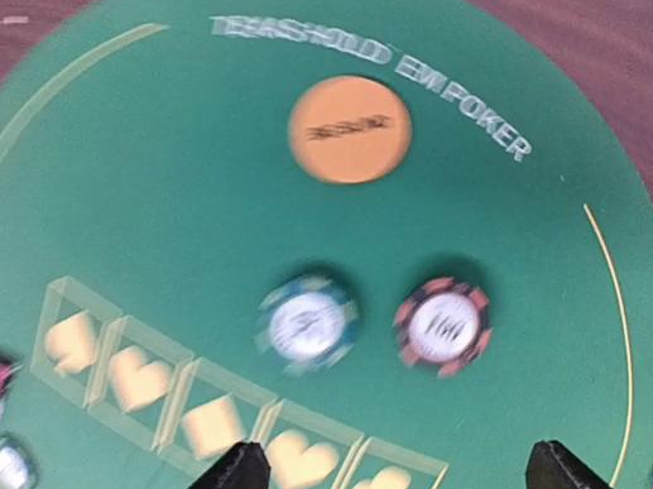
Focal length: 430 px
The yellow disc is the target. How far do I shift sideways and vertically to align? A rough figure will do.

Left: 2 cm, then up: 6 cm.

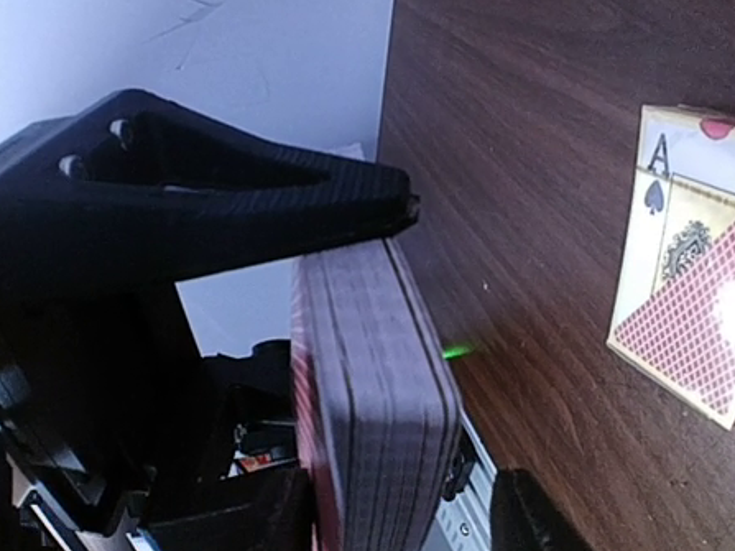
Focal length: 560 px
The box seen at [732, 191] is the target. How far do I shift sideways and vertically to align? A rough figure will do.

Right: 10 cm, then up: 3 cm.

